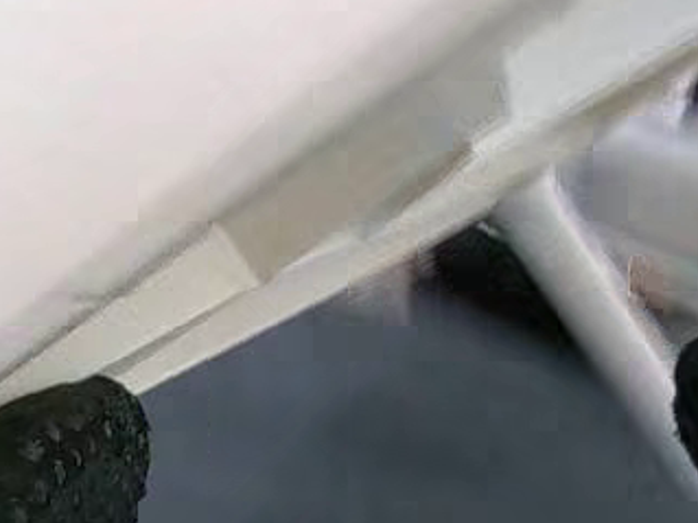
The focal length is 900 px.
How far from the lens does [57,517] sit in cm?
7.4

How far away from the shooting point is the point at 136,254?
6.1cm

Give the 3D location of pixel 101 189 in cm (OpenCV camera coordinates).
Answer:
(-1.7, -0.5, 6.1)

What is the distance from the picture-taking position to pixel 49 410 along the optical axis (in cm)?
8.2

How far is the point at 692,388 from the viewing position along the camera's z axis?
3.85 inches

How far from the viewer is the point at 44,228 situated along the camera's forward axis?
62 mm

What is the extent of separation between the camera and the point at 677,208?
87.8 centimetres

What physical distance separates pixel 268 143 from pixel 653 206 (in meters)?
0.878

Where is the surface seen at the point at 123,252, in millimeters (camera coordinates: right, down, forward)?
(-15, -1, 61)

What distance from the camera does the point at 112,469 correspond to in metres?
0.090

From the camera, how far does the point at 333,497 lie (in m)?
0.436

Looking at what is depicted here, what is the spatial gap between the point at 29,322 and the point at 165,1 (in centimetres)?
2.4

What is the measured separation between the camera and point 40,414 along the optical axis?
0.265 ft

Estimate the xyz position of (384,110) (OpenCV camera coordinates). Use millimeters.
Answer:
(3, -11, 65)
